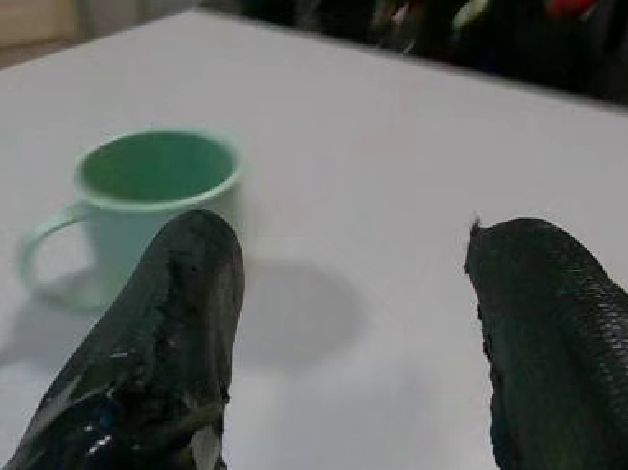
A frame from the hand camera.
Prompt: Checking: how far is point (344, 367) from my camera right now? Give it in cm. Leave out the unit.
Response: 31.2

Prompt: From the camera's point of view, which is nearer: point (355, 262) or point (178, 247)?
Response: point (178, 247)

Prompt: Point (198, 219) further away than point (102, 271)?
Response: No.

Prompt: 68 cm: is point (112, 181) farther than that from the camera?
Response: No.

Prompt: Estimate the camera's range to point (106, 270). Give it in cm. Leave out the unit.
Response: 31.2

